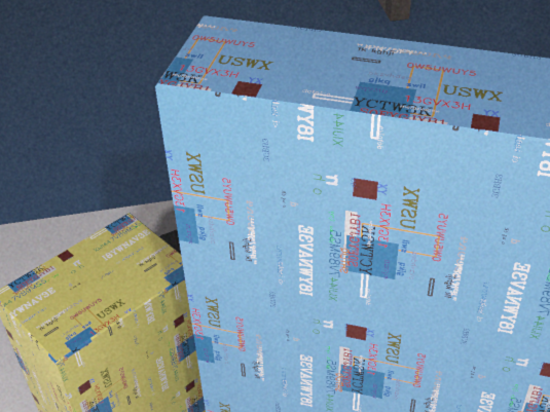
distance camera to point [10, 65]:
2017 mm
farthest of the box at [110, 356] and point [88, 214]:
point [88, 214]
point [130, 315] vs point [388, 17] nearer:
point [130, 315]
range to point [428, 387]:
366 mm
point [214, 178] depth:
314 mm
